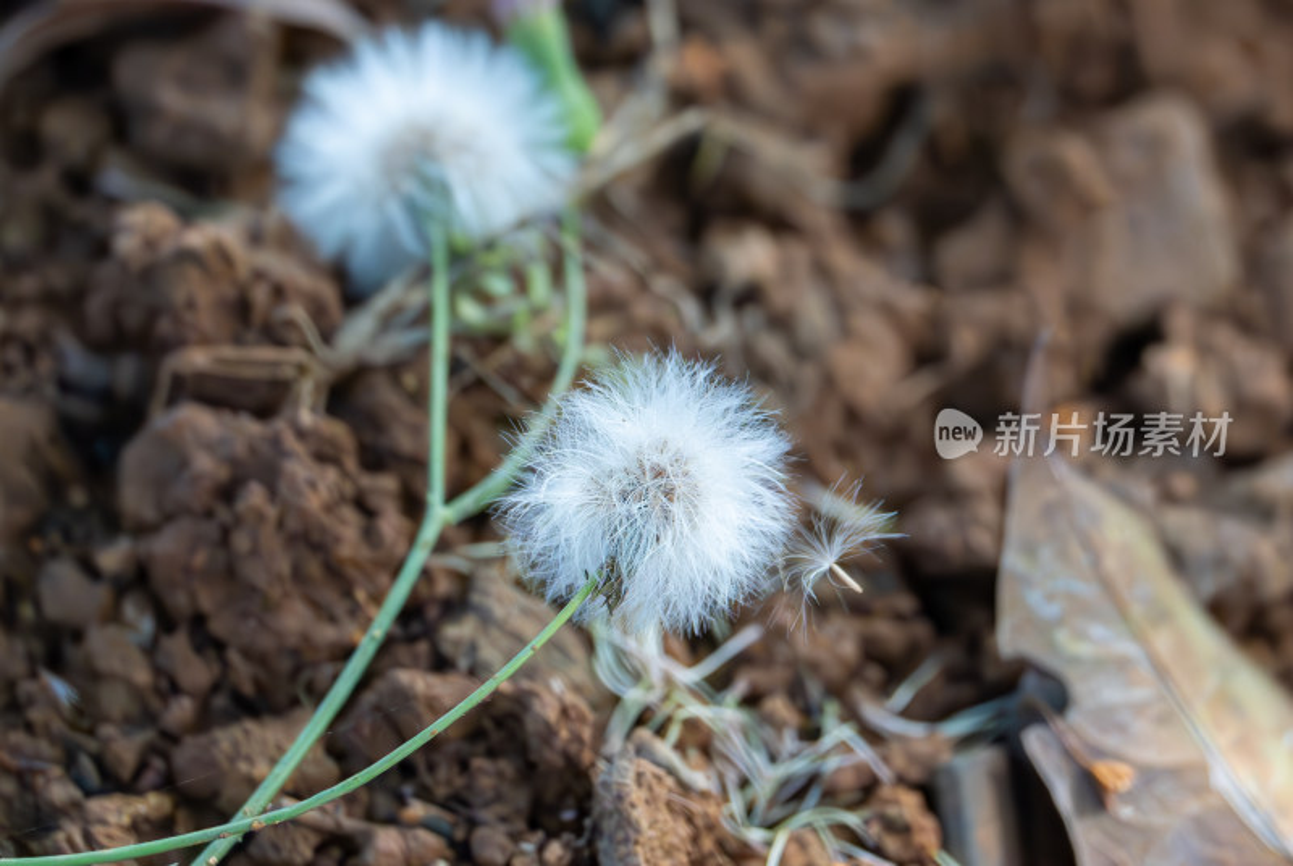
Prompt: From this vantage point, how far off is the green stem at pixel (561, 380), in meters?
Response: 0.130

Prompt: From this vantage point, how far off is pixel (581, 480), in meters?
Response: 0.110

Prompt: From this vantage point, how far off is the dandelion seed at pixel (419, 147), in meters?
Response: 0.140

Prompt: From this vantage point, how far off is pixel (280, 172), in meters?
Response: 0.146

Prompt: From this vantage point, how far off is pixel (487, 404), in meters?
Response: 0.131

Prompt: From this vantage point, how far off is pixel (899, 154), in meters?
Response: 0.166

